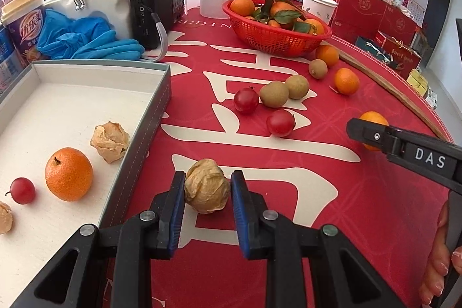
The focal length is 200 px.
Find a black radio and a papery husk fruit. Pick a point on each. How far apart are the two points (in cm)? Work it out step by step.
Black radio: pixel (156, 11), depth ≈ 22.7 cm
Papery husk fruit: pixel (206, 186), depth ≈ 10.3 cm
Difference in the image plane ≈ 19.4 cm
Depth difference = 22.7 - 10.3 = 12.4 cm
Distance = √(difference in the image plane² + depth difference²) = √(19.4² + 12.4²) = 23.0 cm
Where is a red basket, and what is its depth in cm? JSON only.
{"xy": [274, 36], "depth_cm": 22.2}
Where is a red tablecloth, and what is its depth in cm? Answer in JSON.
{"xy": [327, 191], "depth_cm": 13.3}
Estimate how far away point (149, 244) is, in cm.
6.5
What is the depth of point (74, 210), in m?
0.11
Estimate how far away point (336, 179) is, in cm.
14.0
